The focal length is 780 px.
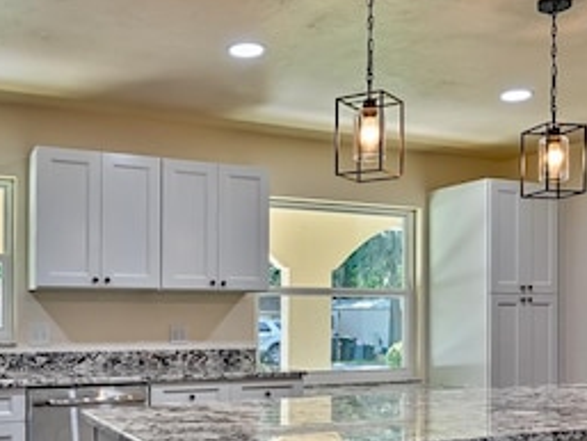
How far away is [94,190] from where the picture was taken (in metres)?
4.21

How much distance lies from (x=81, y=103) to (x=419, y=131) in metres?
2.16

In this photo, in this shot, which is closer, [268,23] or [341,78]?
[268,23]

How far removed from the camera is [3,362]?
4.10m

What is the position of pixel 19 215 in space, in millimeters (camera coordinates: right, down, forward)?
(-1541, -20, 4297)

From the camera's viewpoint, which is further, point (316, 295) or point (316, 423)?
point (316, 295)

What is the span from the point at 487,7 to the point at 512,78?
39.8 inches

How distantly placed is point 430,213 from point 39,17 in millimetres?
3345

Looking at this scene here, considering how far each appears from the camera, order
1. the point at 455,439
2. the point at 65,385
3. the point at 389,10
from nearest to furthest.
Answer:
the point at 455,439 < the point at 389,10 < the point at 65,385

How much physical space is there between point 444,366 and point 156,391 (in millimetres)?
2340

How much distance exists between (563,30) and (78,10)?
6.47 ft

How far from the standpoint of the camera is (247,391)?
4.26m

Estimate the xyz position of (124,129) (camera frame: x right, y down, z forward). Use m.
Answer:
(-1.02, -0.53, 4.68)

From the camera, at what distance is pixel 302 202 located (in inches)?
209

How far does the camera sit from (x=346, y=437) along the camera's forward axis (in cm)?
207

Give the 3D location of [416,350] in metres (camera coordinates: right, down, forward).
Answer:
(0.88, 0.95, 5.60)

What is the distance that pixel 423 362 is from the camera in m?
5.62

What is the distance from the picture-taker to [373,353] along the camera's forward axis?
552 centimetres

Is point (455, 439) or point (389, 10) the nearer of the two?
point (455, 439)

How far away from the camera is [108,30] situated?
332 centimetres

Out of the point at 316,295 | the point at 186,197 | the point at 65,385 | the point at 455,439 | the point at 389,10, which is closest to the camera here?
the point at 455,439

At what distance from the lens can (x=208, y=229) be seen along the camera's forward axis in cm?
452

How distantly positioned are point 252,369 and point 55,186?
1.71 m
